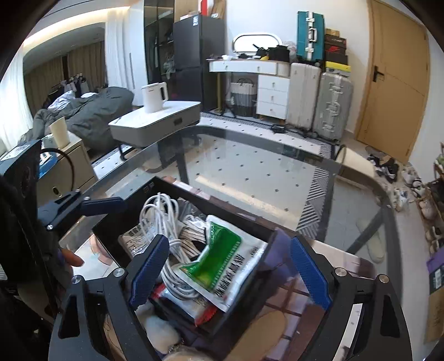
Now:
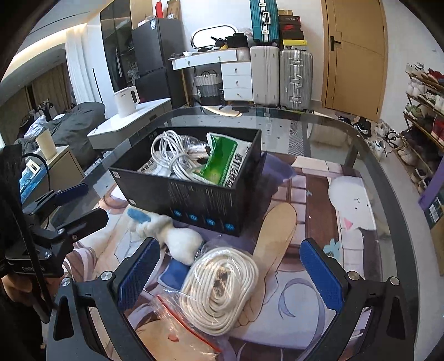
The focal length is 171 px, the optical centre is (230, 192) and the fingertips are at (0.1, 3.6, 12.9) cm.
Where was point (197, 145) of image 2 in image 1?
[196, 220]
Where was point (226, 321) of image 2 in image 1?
out of view
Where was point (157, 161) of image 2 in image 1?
[144, 231]
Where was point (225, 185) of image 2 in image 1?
[214, 293]
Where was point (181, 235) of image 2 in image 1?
[157, 331]
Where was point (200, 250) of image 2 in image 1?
[175, 346]
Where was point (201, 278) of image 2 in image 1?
out of view
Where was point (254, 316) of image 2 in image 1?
out of view
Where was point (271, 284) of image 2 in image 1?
out of view
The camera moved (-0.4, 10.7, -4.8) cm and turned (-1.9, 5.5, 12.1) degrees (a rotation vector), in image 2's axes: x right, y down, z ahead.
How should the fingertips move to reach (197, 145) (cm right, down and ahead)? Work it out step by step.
In image 1: (196, 220)
Lens distortion: small
Corrected for the turn = (196, 220) rotated by (1.9, -5.5, -12.1) degrees = (185, 223)
Shift in y = 223 - 145 = 78 px
Pixels from centre = 223 - 192 = 31 px
Depth = (focal length * move down - pixels from centre * move ahead) / shift = (171 * 10.7 - 31 * (-4.8)) / 78 = (1829.7 - (-148.8)) / 78 = 1978.5 / 78 = 25.4 cm
Right of the camera: about -5.1 cm
Down from the camera: about -7.3 cm
Offset = (right, down, depth) - fingertips = (-5.1, -7.3, 25.4) - (0.1, 3.6, 12.9) = (-5.2, -10.9, 12.5) cm
Between the fingers? no
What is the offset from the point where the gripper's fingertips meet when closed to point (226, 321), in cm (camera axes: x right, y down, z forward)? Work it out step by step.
In image 1: out of view, so can't triangulate
Estimated depth: about 11.0 cm
Right of the camera: about -0.3 cm
Down from the camera: about 10.6 cm
Offset = (right, down, depth) - fingertips = (-0.3, 10.6, 11.0) - (0.1, 3.6, 12.9) = (-0.4, 7.0, -1.9) cm
Between the fingers? no
